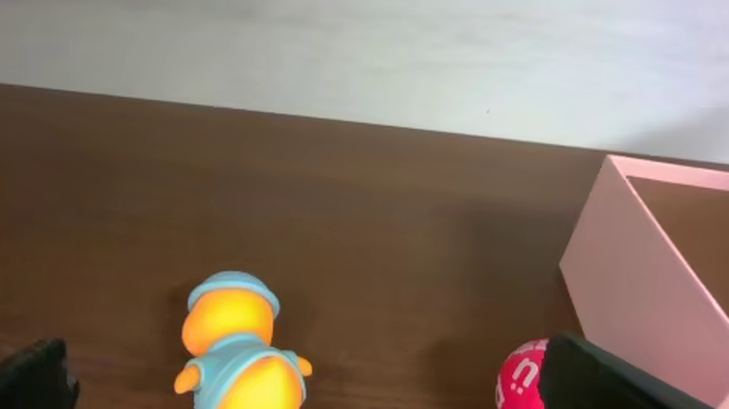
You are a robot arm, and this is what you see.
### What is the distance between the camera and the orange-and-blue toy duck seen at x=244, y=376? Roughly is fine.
24 centimetres

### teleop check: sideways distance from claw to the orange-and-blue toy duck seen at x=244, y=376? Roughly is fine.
left: 3 centimetres

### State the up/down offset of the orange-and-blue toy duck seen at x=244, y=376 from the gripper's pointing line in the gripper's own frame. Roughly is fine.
down: 12 centimetres

